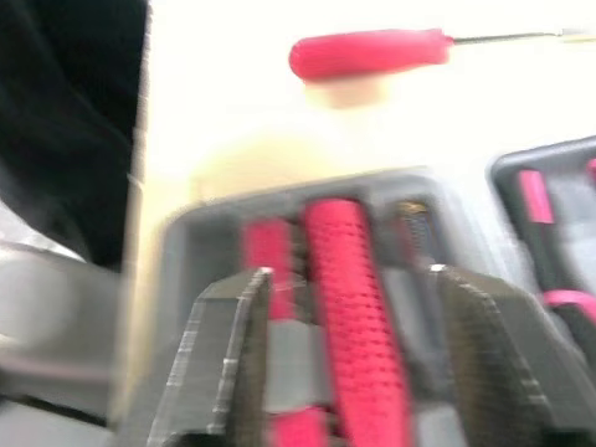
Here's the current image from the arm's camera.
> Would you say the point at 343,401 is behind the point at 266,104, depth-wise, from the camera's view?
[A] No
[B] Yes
A
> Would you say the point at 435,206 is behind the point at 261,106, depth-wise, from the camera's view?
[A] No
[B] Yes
A
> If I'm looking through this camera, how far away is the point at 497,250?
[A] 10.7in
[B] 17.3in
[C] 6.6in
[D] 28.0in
C
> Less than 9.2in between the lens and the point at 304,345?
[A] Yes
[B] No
A
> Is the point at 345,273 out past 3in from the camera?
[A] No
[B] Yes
B
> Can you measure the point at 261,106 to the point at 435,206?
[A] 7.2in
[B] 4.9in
B
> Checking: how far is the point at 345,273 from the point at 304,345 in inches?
1.2in.
